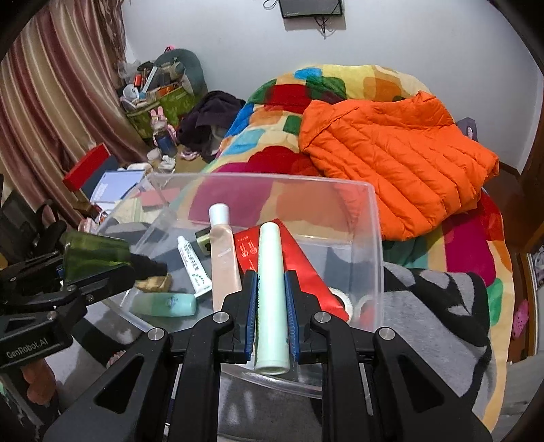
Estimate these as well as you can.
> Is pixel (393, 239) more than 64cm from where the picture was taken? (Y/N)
N
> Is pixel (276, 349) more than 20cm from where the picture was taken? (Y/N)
N
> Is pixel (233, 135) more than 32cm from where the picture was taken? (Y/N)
Y
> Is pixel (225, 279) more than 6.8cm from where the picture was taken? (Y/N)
Y
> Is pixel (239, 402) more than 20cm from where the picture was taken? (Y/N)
N
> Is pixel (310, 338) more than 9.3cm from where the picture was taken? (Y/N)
N
